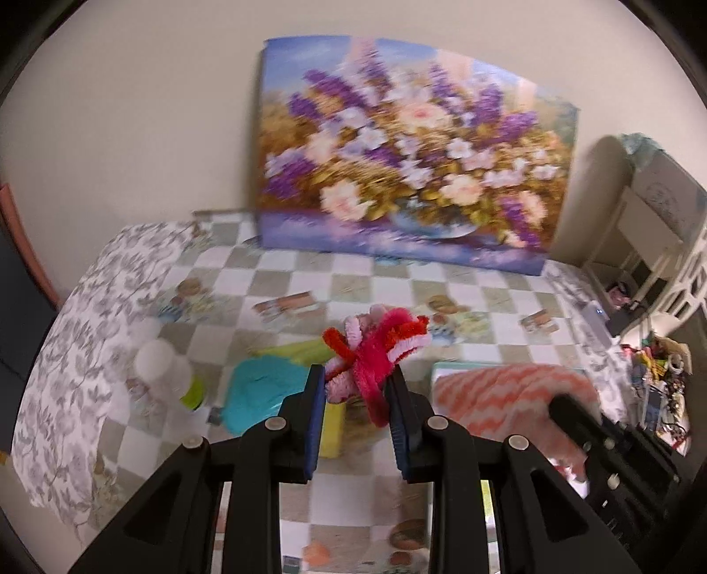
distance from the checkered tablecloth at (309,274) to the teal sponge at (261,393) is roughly 25.7 cm
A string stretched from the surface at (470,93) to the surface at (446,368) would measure 43.3 cm.
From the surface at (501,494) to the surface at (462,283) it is 44.1 cm.
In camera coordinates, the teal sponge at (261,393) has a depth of 22.5 cm.
